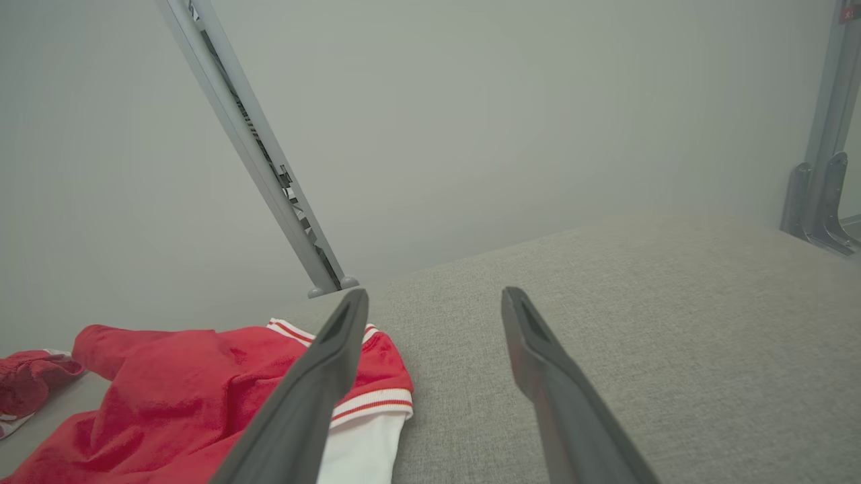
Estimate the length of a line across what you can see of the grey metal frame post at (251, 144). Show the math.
Actual size: about 7.2 cm
Opposite edges: (237, 152), (273, 133)
Size in the image = sqrt((273 - 237)^2 + (152 - 133)^2) = 41 px
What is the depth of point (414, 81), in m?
0.543
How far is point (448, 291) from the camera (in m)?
0.339
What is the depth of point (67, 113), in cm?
52.8
